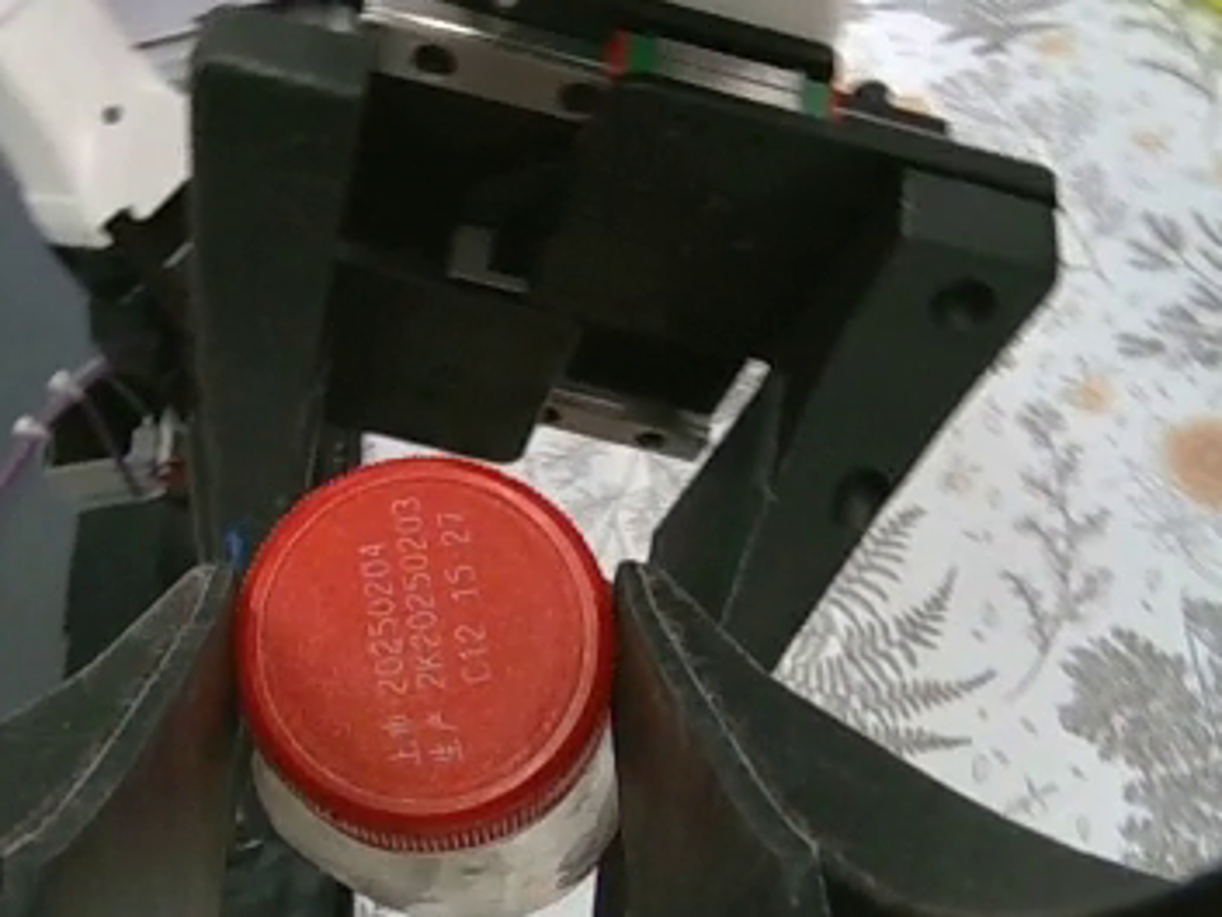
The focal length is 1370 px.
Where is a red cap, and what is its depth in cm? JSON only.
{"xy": [425, 620], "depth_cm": 13.9}
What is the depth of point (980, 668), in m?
0.48
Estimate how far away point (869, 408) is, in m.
0.18
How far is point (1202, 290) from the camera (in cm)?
55.9
